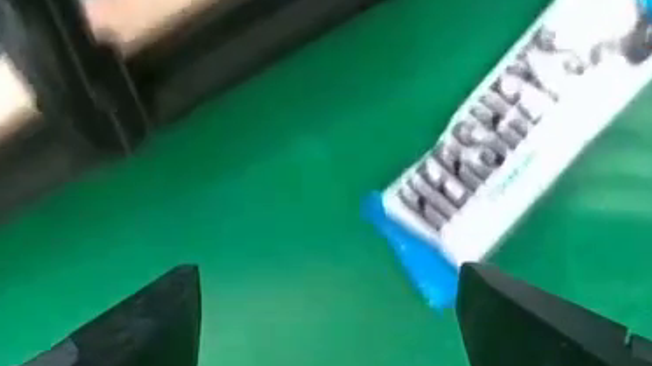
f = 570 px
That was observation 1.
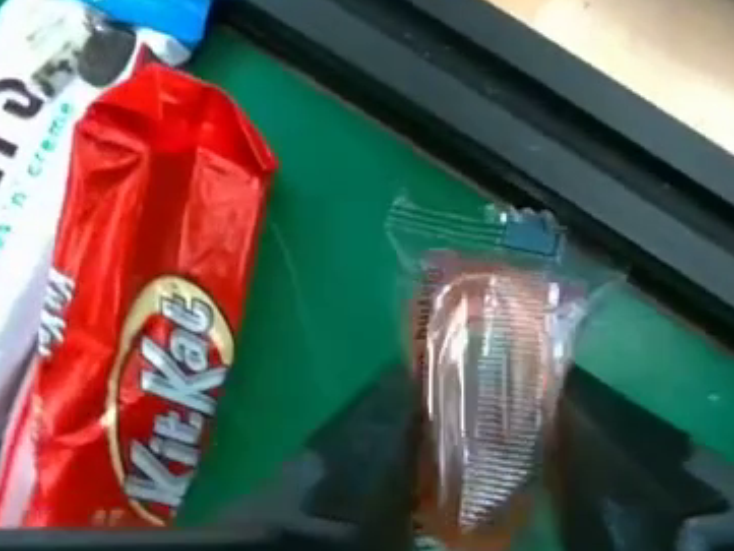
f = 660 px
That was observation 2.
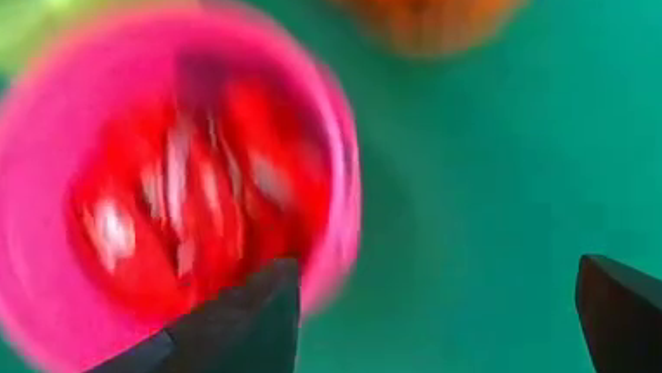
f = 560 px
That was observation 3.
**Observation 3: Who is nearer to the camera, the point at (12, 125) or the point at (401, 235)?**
The point at (12, 125).

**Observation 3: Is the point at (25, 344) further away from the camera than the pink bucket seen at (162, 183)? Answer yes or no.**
No.

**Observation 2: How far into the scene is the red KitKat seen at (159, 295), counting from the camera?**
3.9 in.

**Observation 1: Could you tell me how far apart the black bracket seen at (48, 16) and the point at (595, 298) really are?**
6.1 in.

